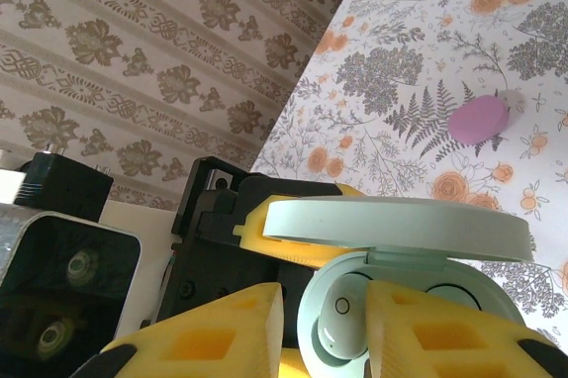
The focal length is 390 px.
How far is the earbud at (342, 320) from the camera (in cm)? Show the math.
Real size ≈ 2.1 cm
Opposite edges: (341, 358), (344, 274)
Apparent size = √((344 − 341)² + (358 − 274)²) = 84 px
Depth = focal length × real size / apparent size = 390 × 2.1 / 84 = 9.8 cm
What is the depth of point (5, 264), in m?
0.085
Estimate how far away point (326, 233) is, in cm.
7.6
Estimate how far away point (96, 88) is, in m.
0.576
